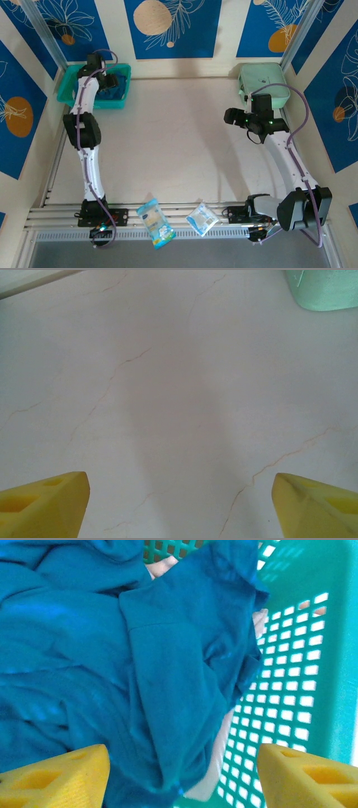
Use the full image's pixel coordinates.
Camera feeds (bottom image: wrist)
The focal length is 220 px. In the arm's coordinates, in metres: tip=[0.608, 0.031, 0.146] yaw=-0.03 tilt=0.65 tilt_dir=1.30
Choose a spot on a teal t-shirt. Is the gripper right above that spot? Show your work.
Teal t-shirt: at (112, 652)
Spot straight below the gripper: (173, 745)
Error right in the image: about -0.037 m
Error up in the image: about 0.056 m
Image right, in the arm's axes = (cos(yaw), sin(yaw)) = (cos(-0.03), sin(-0.03)) = (1.000, -0.030)
Image up, in the arm's axes = (-sin(yaw), cos(yaw)) = (0.030, 1.000)
Move = error right * image right + error up * image up = -0.037 * (1.000, -0.030) + 0.056 * (0.030, 1.000) = (-0.035, 0.057) m
New position = tip + move = (0.608, 0.031) + (-0.035, 0.057) = (0.573, 0.088) m
Distance to move = sqrt((-0.035)^2 + 0.057^2) = 0.067 m
Lined up (within 0.02 m)? 0.067 >= 0.02, so no
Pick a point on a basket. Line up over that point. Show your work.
Basket: at (291, 697)
Spot straight below the gripper: (173, 745)
Error right in the image: about 0.083 m
Error up in the image: about 0.028 m
Image right, in the arm's axes = (cos(yaw), sin(yaw)) = (cos(-0.03), sin(-0.03)) = (1.000, -0.030)
Image up, in the arm's axes = (-sin(yaw), cos(yaw)) = (0.030, 1.000)
Move = error right * image right + error up * image up = 0.083 * (1.000, -0.030) + 0.028 * (0.030, 1.000) = (0.084, 0.026) m
New position = tip + move = (0.608, 0.031) + (0.084, 0.026) = (0.692, 0.057) m
Distance to move = sqrt(0.084^2 + 0.026^2) = 0.088 m
Lined up to begin with (within 0.02 m)? 0.088 >= 0.02, so no
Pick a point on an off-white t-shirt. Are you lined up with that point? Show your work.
Off-white t-shirt: at (219, 754)
Spot straight below the gripper: (173, 745)
Error right in the image: about 0.048 m
Error up in the image: about -0.018 m
Image right, in the arm's axes = (cos(yaw), sin(yaw)) = (cos(-0.03), sin(-0.03)) = (1.000, -0.030)
Image up, in the arm's axes = (-sin(yaw), cos(yaw)) = (0.030, 1.000)
Move = error right * image right + error up * image up = 0.048 * (1.000, -0.030) + (-0.018) * (0.030, 1.000) = (0.047, -0.019) m
New position = tip + move = (0.608, 0.031) + (0.047, -0.019) = (0.655, 0.012) m
Distance to move = sqrt(0.047^2 + (-0.019)^2) = 0.051 m
Lined up (within 0.02 m)? 0.051 >= 0.02, so no
